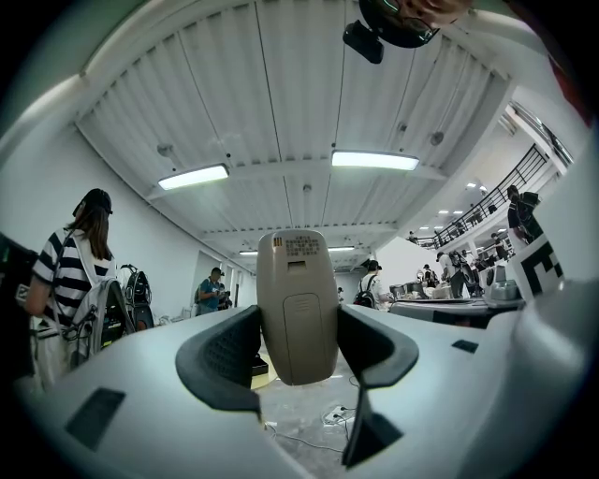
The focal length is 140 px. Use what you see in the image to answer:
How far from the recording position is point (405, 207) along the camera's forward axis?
3.16m

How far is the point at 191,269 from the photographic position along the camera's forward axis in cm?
369.8

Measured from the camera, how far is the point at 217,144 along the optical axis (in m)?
1.63

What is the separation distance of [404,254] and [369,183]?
437.8 centimetres

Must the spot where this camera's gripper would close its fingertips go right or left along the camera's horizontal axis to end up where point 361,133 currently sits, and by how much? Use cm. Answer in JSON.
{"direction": "right", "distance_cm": 84.3}

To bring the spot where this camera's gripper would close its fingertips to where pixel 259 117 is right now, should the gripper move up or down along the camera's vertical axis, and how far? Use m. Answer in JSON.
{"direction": "up", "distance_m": 1.509}

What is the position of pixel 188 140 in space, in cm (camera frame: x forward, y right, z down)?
(147.4, -157.5, -136.8)

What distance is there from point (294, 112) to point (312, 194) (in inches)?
60.71

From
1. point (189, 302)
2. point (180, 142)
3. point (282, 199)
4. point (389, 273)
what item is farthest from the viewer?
point (389, 273)

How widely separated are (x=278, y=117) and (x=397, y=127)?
5.286 feet

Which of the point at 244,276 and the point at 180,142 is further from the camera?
the point at 244,276

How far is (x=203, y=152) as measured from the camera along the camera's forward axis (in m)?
1.71

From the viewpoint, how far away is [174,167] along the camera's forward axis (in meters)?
1.81

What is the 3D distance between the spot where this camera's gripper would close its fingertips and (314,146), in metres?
2.17

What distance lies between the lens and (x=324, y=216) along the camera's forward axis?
347.9 cm

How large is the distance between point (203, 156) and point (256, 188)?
3.496 feet

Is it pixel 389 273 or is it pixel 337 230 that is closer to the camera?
pixel 337 230

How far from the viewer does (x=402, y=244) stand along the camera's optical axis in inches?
206.45

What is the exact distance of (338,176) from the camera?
2.33 metres

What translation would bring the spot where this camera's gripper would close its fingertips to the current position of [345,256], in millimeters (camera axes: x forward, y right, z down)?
(4953, 1696, 685)

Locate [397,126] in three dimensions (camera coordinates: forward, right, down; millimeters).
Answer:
(1428, 1346, -1522)

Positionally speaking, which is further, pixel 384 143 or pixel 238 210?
pixel 238 210

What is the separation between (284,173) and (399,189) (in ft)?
7.96

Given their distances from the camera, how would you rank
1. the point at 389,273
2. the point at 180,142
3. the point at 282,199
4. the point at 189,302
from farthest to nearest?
the point at 389,273
the point at 189,302
the point at 282,199
the point at 180,142

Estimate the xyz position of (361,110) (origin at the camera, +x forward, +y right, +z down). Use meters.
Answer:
(1.315, 0.762, -1.550)

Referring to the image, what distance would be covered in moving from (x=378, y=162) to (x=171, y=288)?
16.923 feet

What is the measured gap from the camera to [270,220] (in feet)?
11.72
